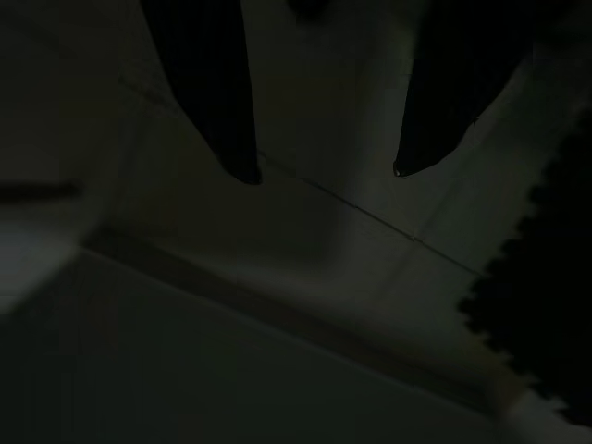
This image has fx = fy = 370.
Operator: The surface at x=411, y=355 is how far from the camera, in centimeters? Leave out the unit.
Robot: 84
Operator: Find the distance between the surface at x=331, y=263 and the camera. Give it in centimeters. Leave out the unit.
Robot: 79
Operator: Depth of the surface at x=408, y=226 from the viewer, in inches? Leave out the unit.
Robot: 30
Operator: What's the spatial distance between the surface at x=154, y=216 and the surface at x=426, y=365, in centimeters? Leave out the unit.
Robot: 70
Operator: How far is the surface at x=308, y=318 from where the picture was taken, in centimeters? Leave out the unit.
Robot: 80
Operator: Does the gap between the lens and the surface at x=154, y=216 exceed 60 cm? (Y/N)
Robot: Y
